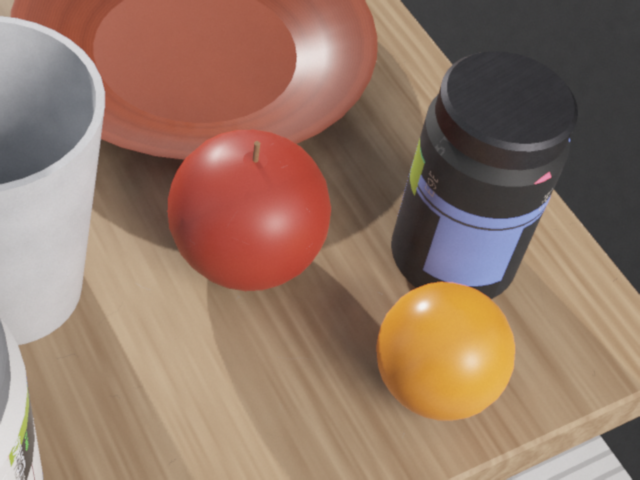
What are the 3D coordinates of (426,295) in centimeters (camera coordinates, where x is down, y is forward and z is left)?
(2.2, 44.0, -4.3)

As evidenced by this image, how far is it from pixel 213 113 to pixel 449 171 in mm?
160

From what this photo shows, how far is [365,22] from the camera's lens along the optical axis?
0.586 meters

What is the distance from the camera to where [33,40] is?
0.420m

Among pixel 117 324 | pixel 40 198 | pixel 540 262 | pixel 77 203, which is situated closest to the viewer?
pixel 40 198

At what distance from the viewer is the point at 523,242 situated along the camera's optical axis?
18.61 inches

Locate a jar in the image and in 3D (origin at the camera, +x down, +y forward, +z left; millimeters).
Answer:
(483, 172), at (-27, 432, -64)

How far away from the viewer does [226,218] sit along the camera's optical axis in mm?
447

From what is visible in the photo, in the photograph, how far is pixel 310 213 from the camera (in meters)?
0.458

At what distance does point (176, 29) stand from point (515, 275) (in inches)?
8.84

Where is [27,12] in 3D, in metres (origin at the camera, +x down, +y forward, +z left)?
(-0.116, 0.560, 0.149)

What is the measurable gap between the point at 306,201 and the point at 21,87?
0.123 metres

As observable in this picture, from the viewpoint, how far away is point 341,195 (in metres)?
0.536

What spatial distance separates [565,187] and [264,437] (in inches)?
30.61

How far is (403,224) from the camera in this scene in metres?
0.488

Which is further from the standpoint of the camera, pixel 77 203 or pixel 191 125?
pixel 191 125

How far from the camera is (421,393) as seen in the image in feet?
1.416

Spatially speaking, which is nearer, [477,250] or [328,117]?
[477,250]
